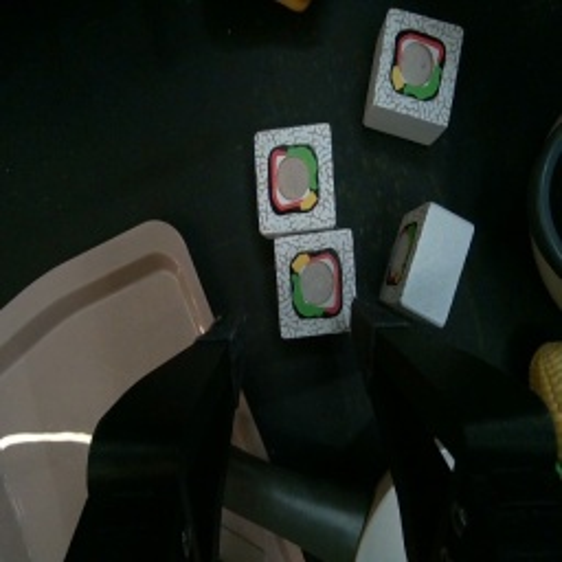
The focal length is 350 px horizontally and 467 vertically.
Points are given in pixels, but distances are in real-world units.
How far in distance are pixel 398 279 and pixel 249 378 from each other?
87mm

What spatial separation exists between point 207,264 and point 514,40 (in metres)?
0.190

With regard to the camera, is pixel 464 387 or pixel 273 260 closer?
pixel 464 387

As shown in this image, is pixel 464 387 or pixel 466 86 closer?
pixel 464 387

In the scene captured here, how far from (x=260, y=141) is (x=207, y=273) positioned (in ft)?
0.197

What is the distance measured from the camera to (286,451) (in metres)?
0.187

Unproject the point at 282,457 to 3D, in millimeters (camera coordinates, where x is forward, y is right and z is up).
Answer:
(187, 0, -72)

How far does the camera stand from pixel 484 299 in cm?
18.5

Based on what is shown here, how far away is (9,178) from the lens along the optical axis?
0.189m

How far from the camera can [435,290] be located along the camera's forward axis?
149mm

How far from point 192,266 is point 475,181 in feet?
0.510

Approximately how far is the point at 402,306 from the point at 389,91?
78 millimetres

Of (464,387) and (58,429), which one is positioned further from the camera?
(58,429)

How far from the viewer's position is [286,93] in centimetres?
18.7

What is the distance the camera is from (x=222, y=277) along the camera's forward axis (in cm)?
18.8

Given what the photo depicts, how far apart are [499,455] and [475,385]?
14 mm

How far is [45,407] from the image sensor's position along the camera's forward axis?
0.614ft

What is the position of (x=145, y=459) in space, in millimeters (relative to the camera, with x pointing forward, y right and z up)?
(72, -29, -28)

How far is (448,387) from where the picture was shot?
0.083 m

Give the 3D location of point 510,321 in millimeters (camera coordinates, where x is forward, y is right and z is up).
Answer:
(185, 123, -17)

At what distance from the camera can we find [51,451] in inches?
7.38
